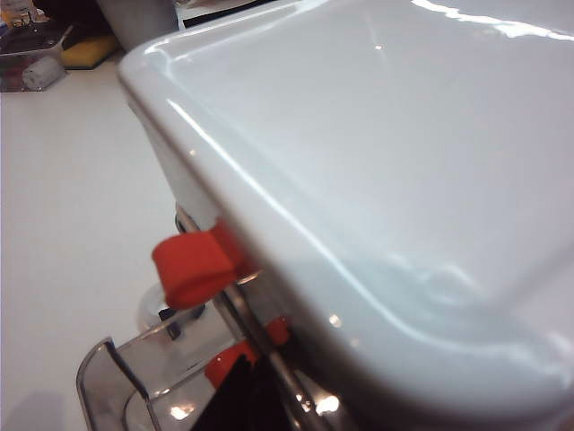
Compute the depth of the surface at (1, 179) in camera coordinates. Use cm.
55.0
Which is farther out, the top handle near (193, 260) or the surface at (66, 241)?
surface at (66, 241)
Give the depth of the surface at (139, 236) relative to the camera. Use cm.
43.0
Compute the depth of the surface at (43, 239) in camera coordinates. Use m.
0.446
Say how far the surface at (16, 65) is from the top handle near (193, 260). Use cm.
89.8
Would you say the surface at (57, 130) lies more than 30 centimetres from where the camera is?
Yes
